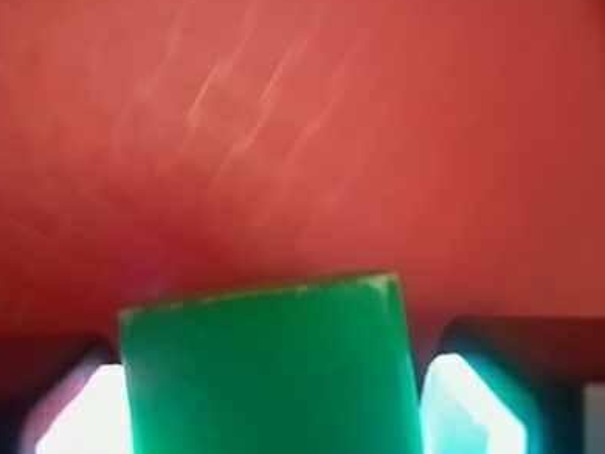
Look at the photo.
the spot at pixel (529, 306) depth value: 10.5 centimeters.
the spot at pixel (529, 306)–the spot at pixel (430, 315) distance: 2.1 centimeters.
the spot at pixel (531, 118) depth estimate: 10.3 centimeters.
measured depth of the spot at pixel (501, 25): 9.9 centimeters.
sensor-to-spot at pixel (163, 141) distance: 8.9 centimeters.
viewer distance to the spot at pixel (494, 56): 10.0 centimeters.
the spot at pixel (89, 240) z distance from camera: 8.8 centimeters.
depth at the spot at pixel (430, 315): 10.2 centimeters.
